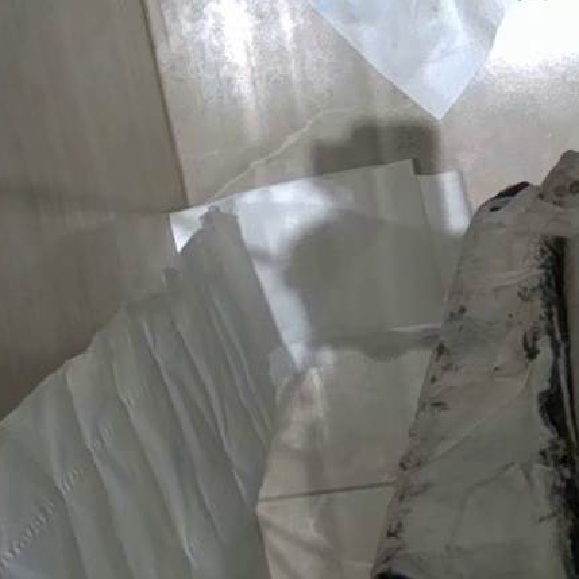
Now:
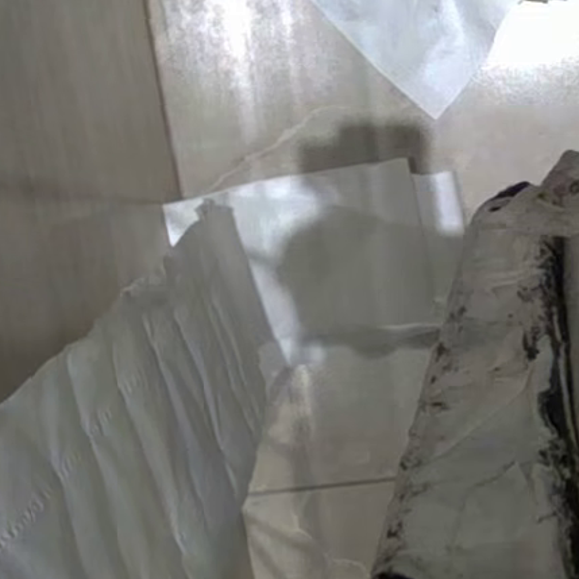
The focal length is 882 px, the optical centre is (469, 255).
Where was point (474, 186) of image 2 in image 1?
[479, 186]
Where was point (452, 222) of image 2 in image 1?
[459, 222]
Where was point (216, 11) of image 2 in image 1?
[216, 18]
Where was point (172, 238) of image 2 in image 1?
[177, 247]
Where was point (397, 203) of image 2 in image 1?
[402, 204]
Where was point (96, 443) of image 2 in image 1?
[101, 457]
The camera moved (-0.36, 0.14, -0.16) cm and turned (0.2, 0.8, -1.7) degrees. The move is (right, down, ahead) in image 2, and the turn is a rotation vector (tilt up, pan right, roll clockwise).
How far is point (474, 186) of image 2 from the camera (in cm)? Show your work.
In image 1: (479, 186)
Lens distortion: small
With the camera's turn undone = (479, 186) rotated by (-0.2, -0.8, 1.7) degrees = (469, 189)
Disparity in x = 469 - 474 = -5 px, too small to triangulate
Depth ≈ 56.9 cm
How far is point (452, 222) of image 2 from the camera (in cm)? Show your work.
In image 1: (459, 222)
Lens distortion: small
With the camera's turn undone = (459, 222) rotated by (-0.2, -0.8, 1.7) degrees = (448, 225)
Disparity in x = 448 - 452 = -4 px, too small to triangulate
Depth ≈ 57.4 cm
